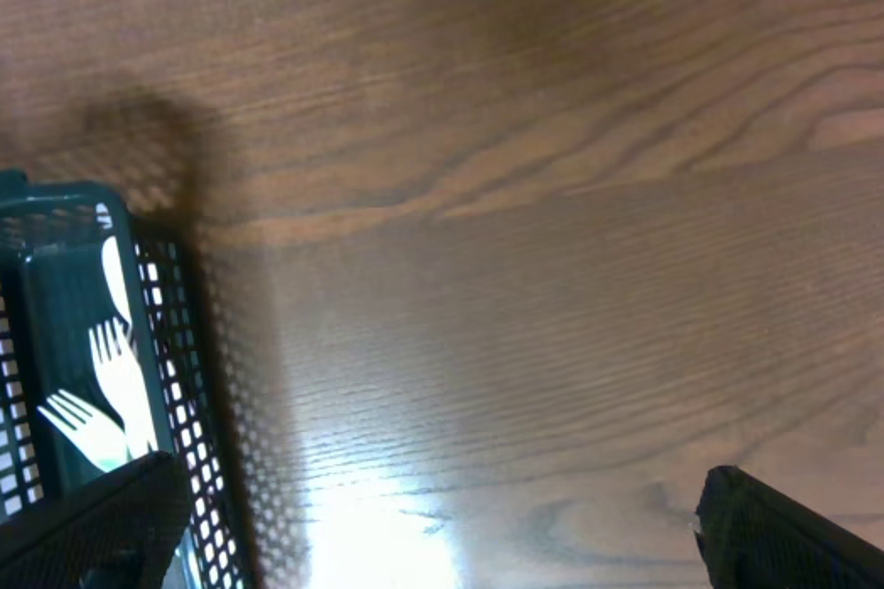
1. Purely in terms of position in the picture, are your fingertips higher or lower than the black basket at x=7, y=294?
lower
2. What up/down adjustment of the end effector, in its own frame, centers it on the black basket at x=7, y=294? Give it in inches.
down: 2.1
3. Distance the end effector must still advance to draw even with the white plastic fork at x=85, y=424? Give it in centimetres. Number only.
18.4
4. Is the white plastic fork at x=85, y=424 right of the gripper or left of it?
left
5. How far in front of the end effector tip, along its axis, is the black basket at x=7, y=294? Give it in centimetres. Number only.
21.1
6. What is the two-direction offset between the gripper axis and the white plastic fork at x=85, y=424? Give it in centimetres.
left: 20.7 / down: 12.5
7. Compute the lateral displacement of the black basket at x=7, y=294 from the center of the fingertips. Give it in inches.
left: 9.8
